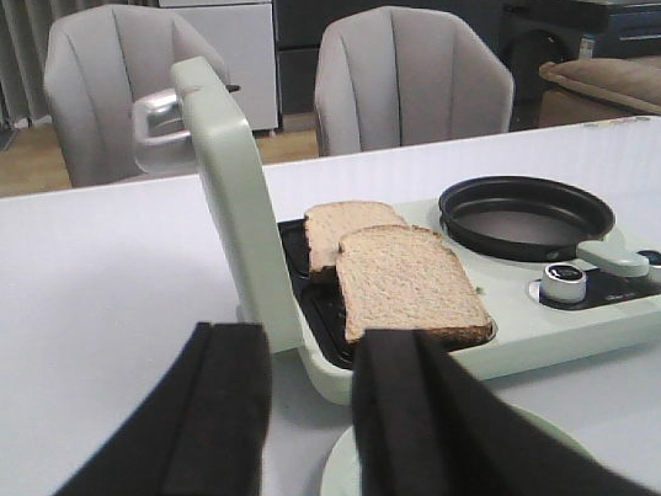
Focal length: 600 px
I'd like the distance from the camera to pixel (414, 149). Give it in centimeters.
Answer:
About 100.6 centimeters
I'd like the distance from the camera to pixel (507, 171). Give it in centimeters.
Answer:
About 90.9 centimeters
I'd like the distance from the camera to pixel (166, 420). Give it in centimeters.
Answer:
About 8.2 centimeters
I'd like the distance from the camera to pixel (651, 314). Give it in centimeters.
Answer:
About 48.7 centimeters
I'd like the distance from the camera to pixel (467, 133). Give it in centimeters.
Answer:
About 147.0 centimeters
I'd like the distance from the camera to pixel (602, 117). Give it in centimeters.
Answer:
About 174.8 centimeters
